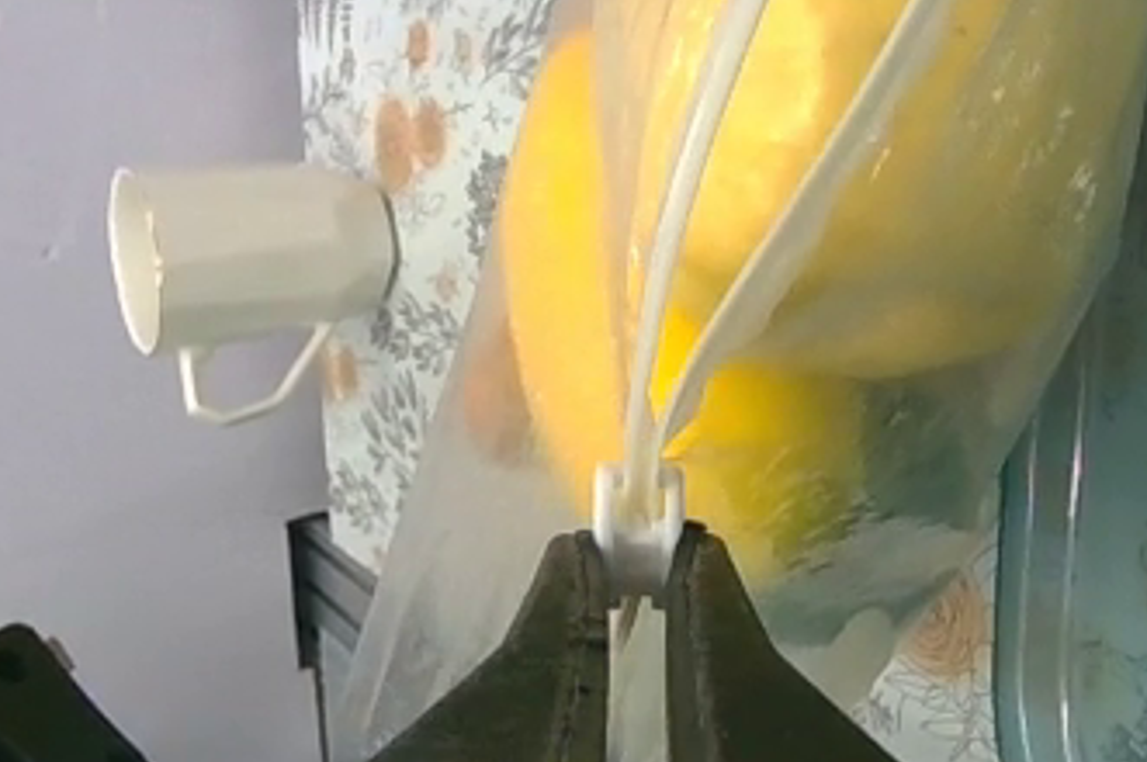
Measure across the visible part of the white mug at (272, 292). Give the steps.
Actual size ≈ 11.8 cm
Edges: (119, 300), (386, 287)
Size in the image = √((386 - 119)² + (300 - 287)²) = 267 px
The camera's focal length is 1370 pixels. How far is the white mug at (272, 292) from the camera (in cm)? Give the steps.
Distance = focal length × actual size / size in the image = 1370 × 11.8 / 267 = 60.5 cm
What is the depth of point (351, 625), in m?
0.767
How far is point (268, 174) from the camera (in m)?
0.615
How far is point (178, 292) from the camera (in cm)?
56.9
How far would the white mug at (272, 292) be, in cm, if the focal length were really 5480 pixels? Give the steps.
Distance = focal length × actual size / size in the image = 5480 × 11.8 / 267 = 242.2 cm
